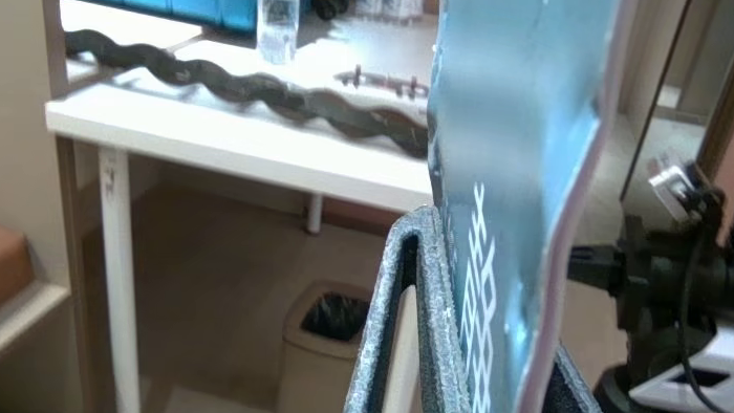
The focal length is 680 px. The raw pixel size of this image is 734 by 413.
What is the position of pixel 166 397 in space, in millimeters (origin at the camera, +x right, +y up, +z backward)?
(-426, -411, -1438)

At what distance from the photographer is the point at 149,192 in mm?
2248

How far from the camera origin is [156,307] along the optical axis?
1.706m

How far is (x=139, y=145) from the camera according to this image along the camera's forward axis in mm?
889

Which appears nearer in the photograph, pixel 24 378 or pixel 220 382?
pixel 24 378

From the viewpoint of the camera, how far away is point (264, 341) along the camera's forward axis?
5.425ft

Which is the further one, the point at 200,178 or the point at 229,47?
the point at 200,178

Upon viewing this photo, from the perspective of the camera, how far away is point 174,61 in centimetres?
97.5

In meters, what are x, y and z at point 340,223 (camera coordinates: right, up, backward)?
(-0.082, -0.064, -2.238)

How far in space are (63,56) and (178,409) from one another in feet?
2.607

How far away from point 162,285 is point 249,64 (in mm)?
885

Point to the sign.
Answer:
(531, 80)

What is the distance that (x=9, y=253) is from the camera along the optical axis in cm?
97.5

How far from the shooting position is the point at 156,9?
1.307 metres

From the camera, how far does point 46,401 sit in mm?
1162

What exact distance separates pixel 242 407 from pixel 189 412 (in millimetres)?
111

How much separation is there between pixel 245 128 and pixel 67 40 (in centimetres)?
30.7

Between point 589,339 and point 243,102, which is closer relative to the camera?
point 243,102
